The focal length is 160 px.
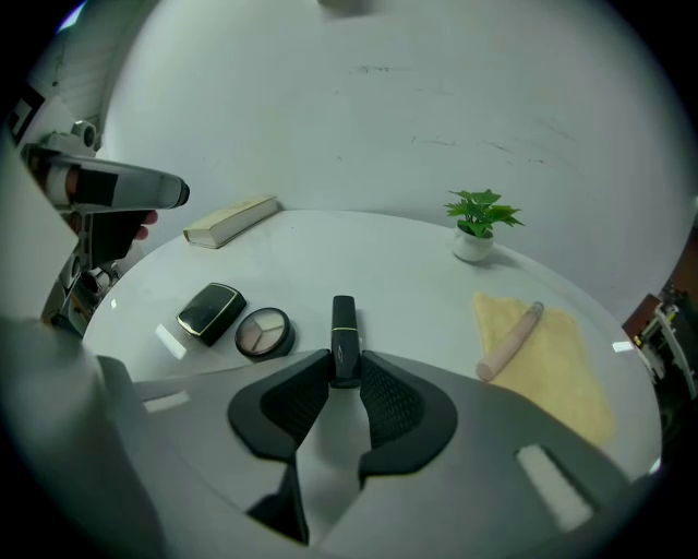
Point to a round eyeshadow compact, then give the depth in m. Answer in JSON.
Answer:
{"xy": [264, 331], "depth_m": 0.127}

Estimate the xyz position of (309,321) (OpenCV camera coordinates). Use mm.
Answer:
(-38, 46, 152)

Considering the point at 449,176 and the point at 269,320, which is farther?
the point at 449,176

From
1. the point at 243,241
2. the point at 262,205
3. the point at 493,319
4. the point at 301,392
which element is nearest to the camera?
the point at 301,392

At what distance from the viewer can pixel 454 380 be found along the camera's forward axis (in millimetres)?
63

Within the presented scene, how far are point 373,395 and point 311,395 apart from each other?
38 mm

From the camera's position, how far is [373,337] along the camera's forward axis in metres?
0.14

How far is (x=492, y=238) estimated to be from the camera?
17.8 centimetres

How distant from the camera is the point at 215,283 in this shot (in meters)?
0.17

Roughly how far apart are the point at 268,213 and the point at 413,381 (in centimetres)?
48.0

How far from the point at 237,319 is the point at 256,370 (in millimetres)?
114

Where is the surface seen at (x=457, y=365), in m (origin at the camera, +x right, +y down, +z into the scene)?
(0.087, 0.074, 0.109)

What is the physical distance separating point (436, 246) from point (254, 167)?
1.660 feet

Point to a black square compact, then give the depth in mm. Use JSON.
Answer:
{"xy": [212, 309], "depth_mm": 139}

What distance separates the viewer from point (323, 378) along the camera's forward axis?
0.10 m

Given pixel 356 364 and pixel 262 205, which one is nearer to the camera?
pixel 356 364

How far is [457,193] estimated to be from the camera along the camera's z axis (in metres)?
0.19

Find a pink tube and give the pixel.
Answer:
(508, 340)

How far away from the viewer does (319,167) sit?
351 millimetres

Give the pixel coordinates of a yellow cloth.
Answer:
[556, 367]

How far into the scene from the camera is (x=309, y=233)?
30.6 cm

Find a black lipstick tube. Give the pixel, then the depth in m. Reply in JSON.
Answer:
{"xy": [344, 329], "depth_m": 0.121}
